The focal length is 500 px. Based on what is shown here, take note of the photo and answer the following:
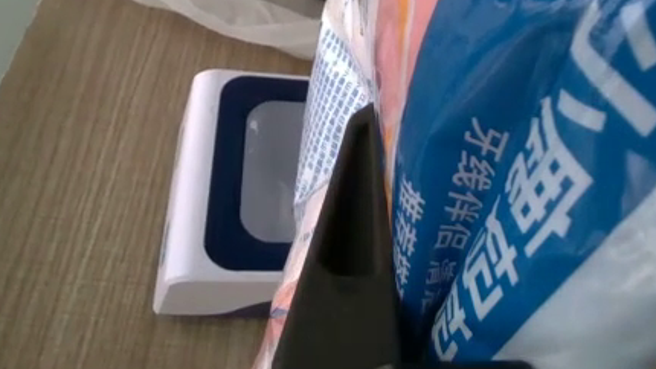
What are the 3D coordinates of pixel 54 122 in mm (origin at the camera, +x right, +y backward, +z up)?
(-134, -252, 31)

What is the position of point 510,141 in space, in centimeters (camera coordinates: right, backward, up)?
(2.5, -6.6, 0.6)

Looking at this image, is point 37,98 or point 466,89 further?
point 37,98

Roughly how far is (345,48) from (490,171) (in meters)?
0.067

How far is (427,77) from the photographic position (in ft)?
0.242

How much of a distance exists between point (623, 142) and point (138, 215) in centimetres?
23.0

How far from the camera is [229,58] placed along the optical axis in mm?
292

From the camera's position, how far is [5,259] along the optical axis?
222mm

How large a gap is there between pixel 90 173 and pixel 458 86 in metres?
0.224

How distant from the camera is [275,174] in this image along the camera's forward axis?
0.221 meters

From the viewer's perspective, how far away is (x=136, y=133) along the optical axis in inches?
10.27

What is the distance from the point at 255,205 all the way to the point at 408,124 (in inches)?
5.67

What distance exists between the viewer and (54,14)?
0.901 feet

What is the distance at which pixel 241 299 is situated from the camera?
0.215 meters

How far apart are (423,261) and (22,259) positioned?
0.205 meters

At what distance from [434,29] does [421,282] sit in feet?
0.134

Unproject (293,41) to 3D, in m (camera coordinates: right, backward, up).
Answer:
(-0.018, -0.268, 0.078)

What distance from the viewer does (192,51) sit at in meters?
0.288

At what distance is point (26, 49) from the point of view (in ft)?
0.860

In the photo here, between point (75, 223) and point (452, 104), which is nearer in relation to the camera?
point (452, 104)

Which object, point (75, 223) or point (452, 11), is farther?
point (75, 223)
